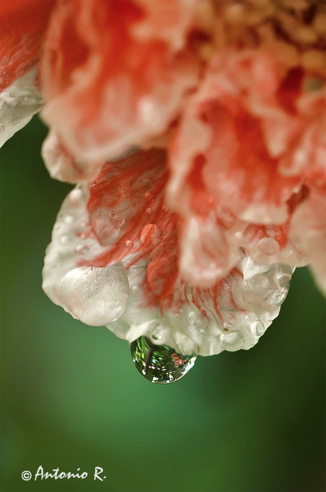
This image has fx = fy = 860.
(1) From the camera, how far is the hanging water drop near (159, 361)?
a: 0.040 metres
b: 0.059 metres
Solution: b: 0.059 metres
(2) how far away is the hanging water drop near (159, 361) from the crinkled white petal near (129, 308)
Report lengths in metres.
Solution: 0.006 metres
(3) the depth at the crinkled white petal near (129, 308)?
a: 0.055 metres
b: 0.029 metres
c: 0.015 metres
Solution: a: 0.055 metres
